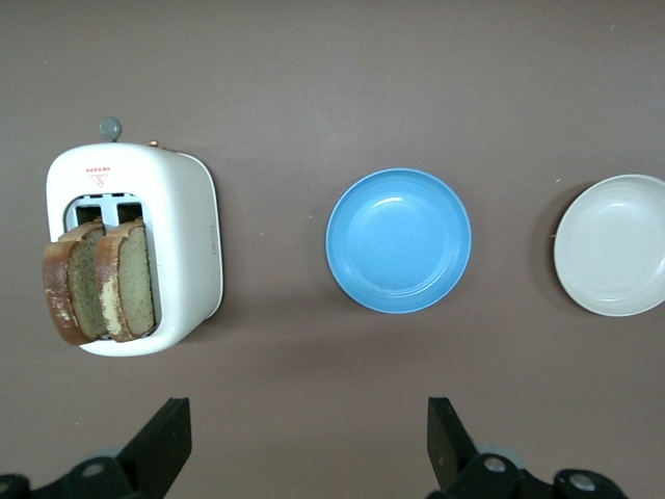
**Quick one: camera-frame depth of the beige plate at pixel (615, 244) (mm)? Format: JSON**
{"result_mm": 569}

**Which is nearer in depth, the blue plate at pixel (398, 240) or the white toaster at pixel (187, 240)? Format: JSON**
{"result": "white toaster"}

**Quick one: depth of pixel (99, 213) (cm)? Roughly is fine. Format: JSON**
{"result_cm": 43}

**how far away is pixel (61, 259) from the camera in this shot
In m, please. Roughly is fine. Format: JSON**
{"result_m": 0.34}

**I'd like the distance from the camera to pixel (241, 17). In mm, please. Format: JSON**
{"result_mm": 532}

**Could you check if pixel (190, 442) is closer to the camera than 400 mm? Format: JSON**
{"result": true}

